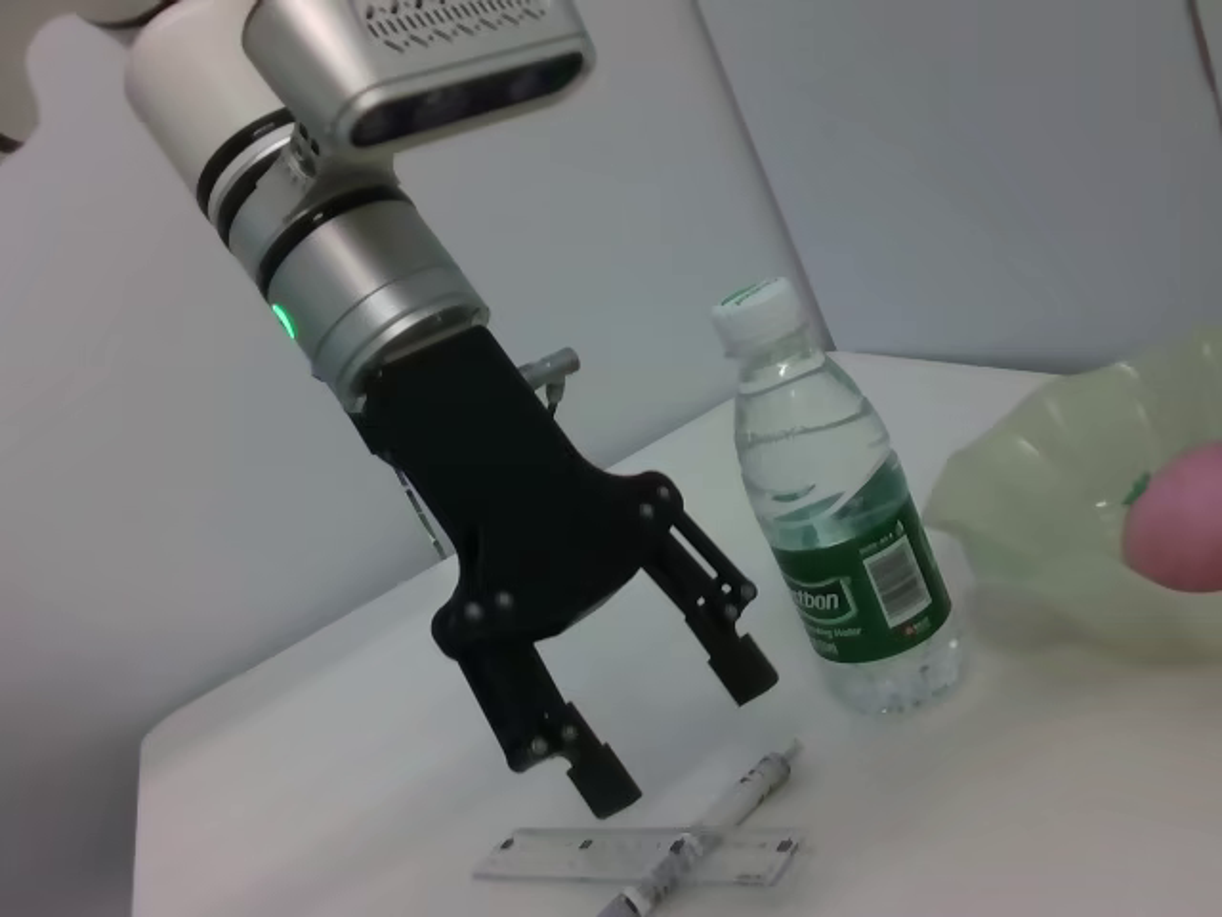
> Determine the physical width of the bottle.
58 mm
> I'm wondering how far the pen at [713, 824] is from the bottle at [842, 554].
112 mm
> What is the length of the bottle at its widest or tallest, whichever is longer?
178 mm
